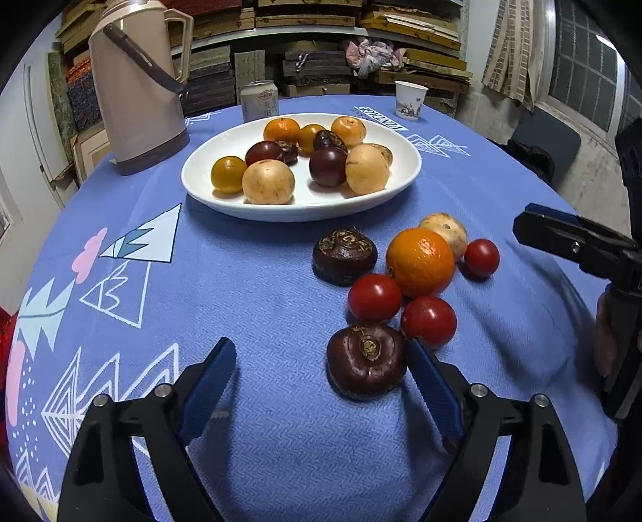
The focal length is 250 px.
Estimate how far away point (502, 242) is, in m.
0.197
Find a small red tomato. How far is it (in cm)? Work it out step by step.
Position in the image: (375, 298)
Edge pixels: (348, 298), (402, 298)
Size in pixels = 402 − 348 = 54 px
Actual size ≈ 3.0 cm
Depth = focal length × actual size / size in pixels = 250 × 3.0 / 54 = 13.9 cm
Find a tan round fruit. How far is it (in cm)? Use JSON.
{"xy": [442, 223], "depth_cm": 16.5}
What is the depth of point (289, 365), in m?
0.129
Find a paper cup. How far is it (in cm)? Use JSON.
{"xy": [411, 94], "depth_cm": 39.0}
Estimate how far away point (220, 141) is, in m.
0.269
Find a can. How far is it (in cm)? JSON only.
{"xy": [259, 96], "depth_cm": 31.5}
